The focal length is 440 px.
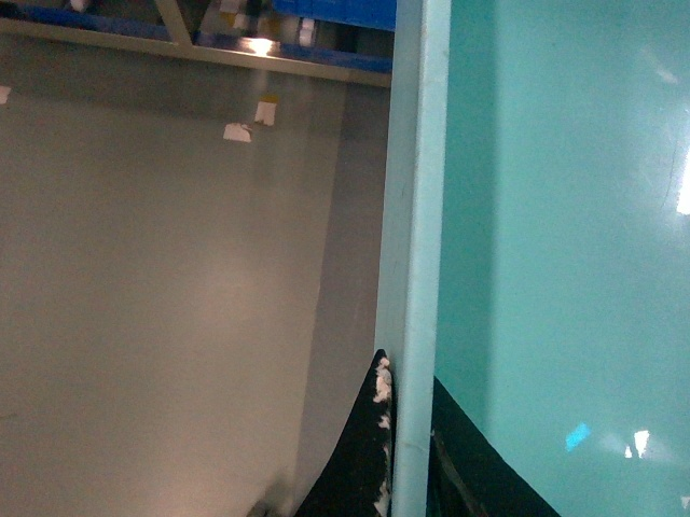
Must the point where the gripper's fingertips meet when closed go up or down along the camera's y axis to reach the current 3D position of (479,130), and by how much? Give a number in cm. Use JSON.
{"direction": "up", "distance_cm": 7.5}

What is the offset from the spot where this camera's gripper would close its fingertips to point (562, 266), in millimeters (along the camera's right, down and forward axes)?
(68, -24, 58)

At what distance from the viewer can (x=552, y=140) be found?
16.4 centimetres

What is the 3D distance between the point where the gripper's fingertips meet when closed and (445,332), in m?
0.057

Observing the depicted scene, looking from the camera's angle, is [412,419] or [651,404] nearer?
[412,419]

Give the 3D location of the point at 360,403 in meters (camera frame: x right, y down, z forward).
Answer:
(0.001, 0.023, 0.075)

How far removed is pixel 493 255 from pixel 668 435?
0.091 m

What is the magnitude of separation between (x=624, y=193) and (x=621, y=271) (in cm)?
3.0

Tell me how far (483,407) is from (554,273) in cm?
5.5

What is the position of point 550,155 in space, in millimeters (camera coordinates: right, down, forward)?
(75, -44, 163)

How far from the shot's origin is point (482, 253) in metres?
0.156

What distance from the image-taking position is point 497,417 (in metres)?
0.147

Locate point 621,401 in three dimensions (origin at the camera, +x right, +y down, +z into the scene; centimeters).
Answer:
(9.7, 4.7, 15.5)

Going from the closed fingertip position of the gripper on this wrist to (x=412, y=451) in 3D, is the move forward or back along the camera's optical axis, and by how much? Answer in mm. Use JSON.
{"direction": "back", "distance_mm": 30}

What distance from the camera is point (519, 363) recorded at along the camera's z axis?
15.1cm

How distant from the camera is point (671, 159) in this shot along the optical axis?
0.549 ft

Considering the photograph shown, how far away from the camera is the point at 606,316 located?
0.519 ft

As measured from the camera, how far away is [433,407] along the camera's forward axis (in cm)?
7.4

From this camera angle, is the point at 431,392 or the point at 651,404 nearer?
the point at 431,392

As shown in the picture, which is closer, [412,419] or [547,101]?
[412,419]

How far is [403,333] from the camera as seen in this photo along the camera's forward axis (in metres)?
0.077

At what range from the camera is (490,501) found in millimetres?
61

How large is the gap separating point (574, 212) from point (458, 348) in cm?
6.8

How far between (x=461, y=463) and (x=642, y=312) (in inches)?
5.18
